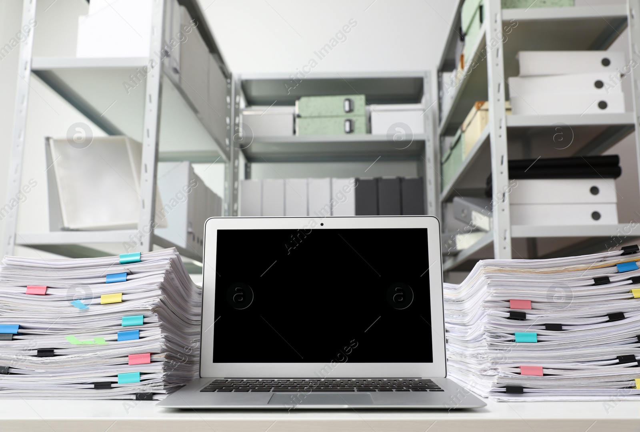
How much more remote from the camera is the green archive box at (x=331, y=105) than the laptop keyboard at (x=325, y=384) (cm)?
126.9
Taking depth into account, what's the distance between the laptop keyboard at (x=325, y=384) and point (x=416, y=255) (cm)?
24.3
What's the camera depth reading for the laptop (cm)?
93.8
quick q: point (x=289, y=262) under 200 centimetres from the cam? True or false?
True.
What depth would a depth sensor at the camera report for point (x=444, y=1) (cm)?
235.2
